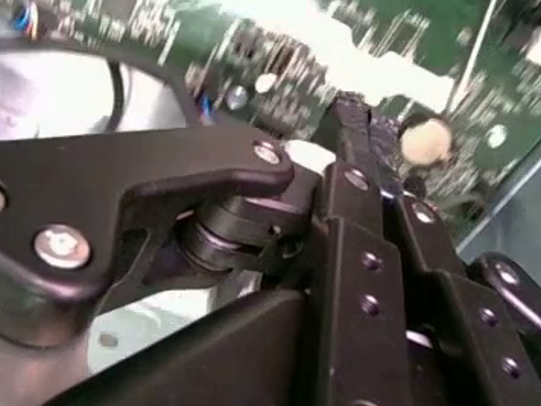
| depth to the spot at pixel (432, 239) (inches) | 5 |
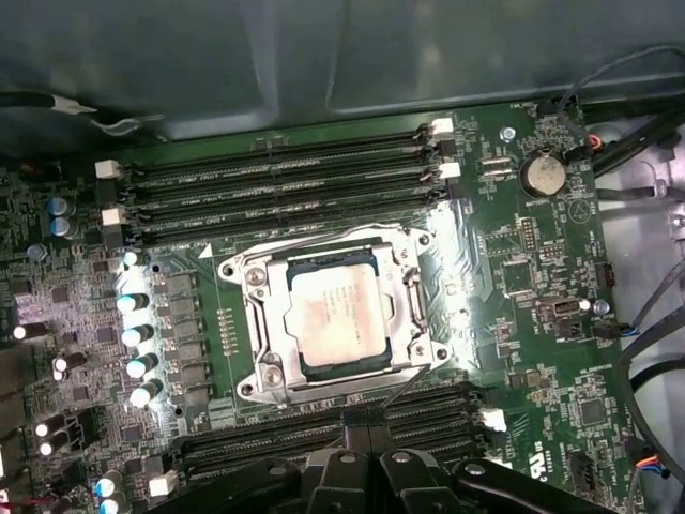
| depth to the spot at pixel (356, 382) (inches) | 8 |
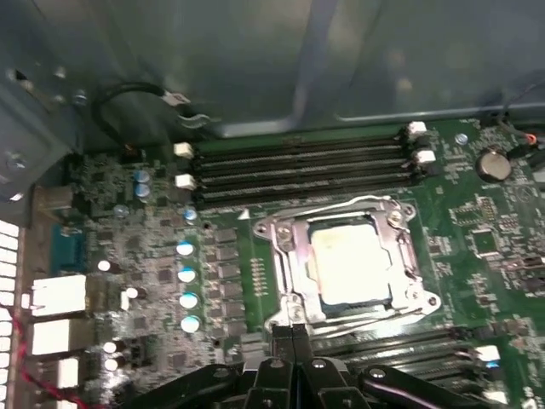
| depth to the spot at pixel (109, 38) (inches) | 5 |
